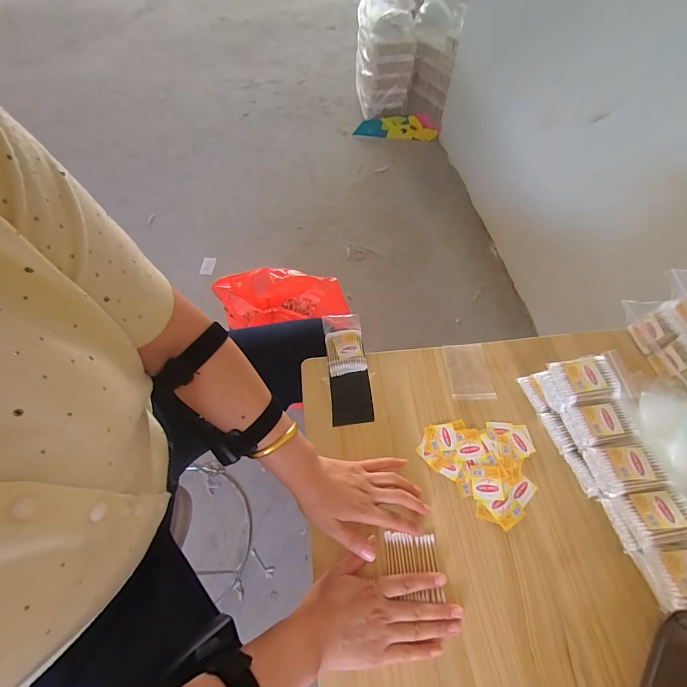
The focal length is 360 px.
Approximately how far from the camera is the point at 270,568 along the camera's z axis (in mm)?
874

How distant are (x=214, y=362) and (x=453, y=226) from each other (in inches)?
56.28

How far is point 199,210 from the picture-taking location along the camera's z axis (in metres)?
1.465

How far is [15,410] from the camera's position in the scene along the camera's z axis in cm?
18.0

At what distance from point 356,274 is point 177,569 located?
114.2cm

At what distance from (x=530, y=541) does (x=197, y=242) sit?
147.7 cm

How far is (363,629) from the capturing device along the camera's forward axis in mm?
377

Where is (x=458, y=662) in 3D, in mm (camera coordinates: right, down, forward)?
(126, 348, 389)

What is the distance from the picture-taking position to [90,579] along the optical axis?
0.700 feet

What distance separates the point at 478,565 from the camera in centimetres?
44.1

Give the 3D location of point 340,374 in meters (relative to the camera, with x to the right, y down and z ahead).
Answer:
(-0.006, 0.051, 0.579)

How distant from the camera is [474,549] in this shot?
450 mm

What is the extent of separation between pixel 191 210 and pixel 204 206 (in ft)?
0.186

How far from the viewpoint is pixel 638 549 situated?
39.8 cm

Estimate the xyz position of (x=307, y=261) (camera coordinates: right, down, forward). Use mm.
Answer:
(-146, -335, 1448)

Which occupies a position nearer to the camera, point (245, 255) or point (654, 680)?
point (654, 680)

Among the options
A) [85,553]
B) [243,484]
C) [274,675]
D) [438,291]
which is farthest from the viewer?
[438,291]

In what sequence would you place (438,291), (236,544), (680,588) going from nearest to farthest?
1. (680,588)
2. (236,544)
3. (438,291)

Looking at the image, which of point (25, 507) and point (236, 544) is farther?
point (236, 544)

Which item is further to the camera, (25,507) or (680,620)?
(680,620)

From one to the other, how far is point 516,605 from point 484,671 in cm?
7.6

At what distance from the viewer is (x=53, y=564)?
189mm

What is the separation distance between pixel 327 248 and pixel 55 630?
140.6 centimetres
